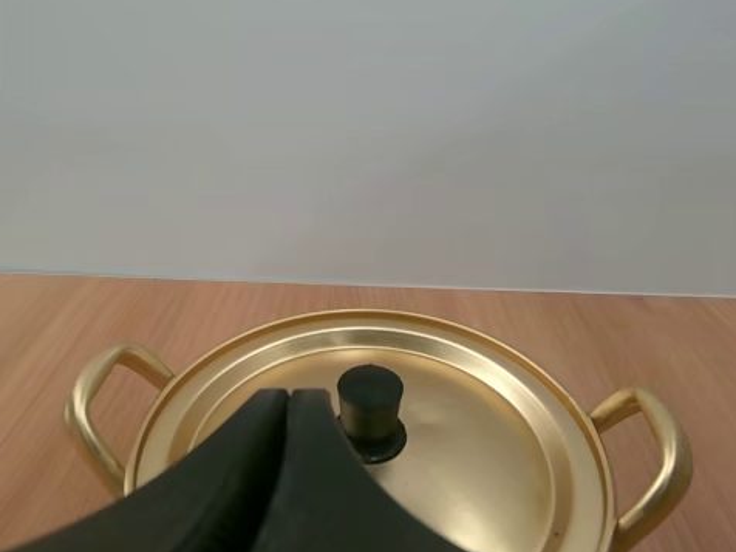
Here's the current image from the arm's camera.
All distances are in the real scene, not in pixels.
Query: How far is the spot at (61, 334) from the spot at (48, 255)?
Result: 3.4 inches.
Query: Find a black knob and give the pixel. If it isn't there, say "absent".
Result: (371, 412)
